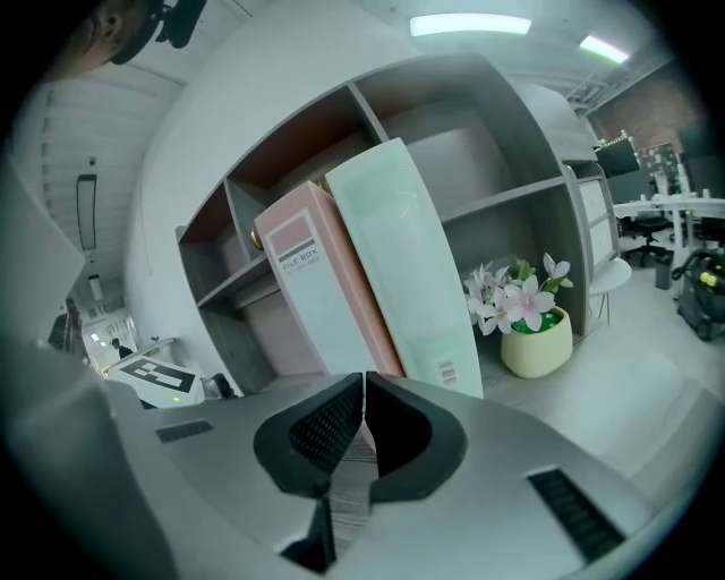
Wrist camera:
Measured from the camera, the closer of the spot at pixel 329,270 and the spot at pixel 467,240 is the spot at pixel 329,270.
Measured from the camera, the closer of the green box seen at 408,259 and the spot at pixel 305,316 is the green box seen at 408,259.
Measured from the camera, the closer of the spot at pixel 351,215 and the spot at pixel 236,246 is the spot at pixel 351,215.
Measured from the camera, the closer of the spot at pixel 354,287 and the spot at pixel 256,344 is the spot at pixel 354,287.
